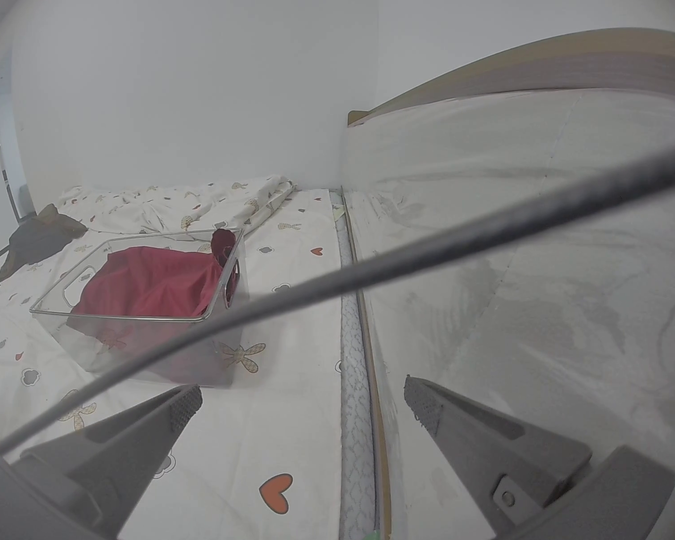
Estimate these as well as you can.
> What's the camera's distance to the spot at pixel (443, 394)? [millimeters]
79 millimeters.
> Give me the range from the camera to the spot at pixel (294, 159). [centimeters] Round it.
115 centimeters.
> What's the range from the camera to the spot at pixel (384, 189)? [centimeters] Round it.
31 centimeters.
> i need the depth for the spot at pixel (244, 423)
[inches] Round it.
9 inches.
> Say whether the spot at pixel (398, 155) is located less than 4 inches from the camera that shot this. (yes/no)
No.
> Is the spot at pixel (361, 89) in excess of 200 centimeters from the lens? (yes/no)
No.
